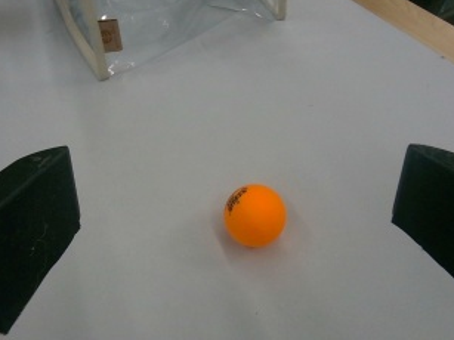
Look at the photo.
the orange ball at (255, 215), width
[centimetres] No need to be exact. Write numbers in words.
Four centimetres.
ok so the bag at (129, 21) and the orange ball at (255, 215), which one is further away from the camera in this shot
The bag.
